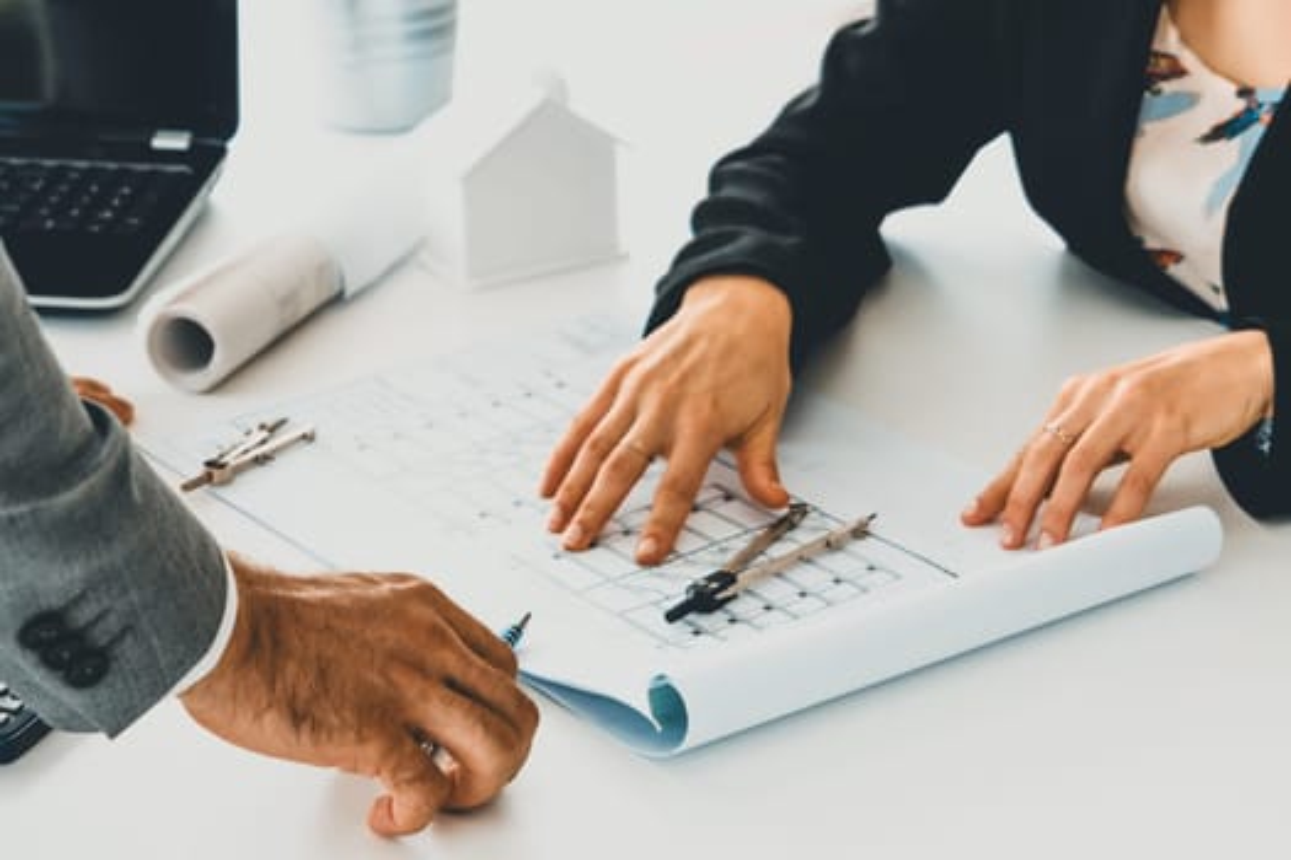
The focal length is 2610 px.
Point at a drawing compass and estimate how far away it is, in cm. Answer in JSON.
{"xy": [773, 566], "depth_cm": 147.5}
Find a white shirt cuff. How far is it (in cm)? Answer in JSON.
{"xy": [217, 637], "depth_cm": 125.7}
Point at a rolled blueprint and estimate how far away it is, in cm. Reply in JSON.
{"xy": [281, 281], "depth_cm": 179.4}
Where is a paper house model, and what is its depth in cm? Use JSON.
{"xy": [520, 187], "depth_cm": 189.5}
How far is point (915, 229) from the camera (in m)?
2.007
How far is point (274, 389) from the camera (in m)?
1.726
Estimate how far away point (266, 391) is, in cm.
172.1
